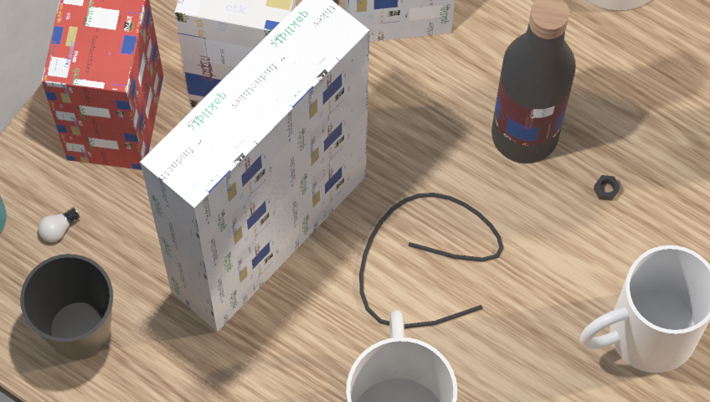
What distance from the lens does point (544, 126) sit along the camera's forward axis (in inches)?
66.94

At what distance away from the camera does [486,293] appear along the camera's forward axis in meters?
1.727

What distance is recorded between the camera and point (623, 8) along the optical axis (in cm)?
182.3

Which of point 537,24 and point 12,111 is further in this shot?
point 12,111

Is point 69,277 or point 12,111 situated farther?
point 12,111

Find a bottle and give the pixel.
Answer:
(534,86)

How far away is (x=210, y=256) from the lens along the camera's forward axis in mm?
1557

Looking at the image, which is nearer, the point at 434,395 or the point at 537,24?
the point at 537,24

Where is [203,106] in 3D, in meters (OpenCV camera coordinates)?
(-0.111, -0.069, 1.478)

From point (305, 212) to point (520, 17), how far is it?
295mm

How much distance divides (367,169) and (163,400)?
271 mm

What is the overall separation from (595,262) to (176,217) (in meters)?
0.413

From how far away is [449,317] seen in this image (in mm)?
1715

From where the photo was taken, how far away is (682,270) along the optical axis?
1.665 meters

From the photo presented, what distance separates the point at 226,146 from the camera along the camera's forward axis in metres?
1.466

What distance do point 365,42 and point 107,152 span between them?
1.072 feet

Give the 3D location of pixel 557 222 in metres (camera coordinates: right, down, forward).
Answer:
(0.176, 0.019, 1.752)

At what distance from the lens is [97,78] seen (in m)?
1.622

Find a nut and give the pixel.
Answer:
[611,182]
